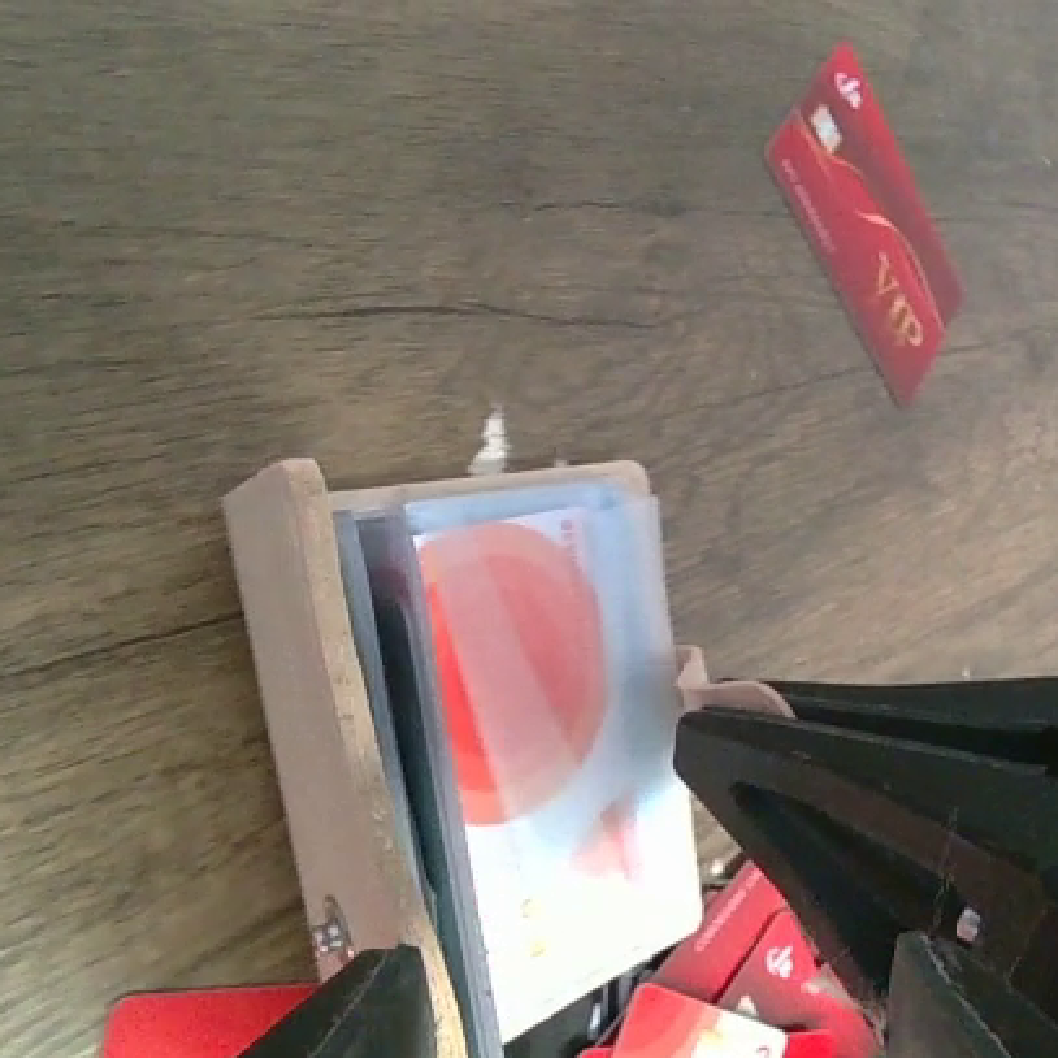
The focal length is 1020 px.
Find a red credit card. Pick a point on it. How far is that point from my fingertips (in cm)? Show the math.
Where the fingertips would meet: at (661, 1004), depth ≈ 9.5 cm
Red credit card: at (838, 162), depth ≈ 27.0 cm
Ahead = object depth − fingertip depth = 27.0 − 9.5 = 17.5 cm
Right of the fingertips ≈ 4.8 cm
Down from the fingertips ≈ -16.0 cm
Distance = √(ahead² + right² + down²) = √(17.5² + 4.8² + (-16.0)²) = 24.2 cm
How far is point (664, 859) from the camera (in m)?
0.213
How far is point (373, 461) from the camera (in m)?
0.174
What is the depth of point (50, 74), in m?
0.137
